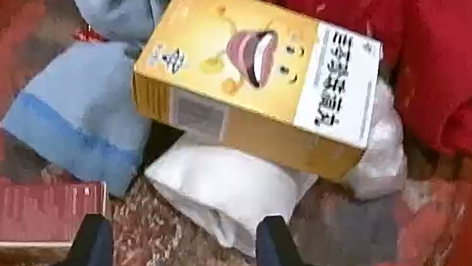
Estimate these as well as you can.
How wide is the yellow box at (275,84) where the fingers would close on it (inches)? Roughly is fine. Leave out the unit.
2
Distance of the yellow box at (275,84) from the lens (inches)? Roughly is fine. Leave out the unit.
6
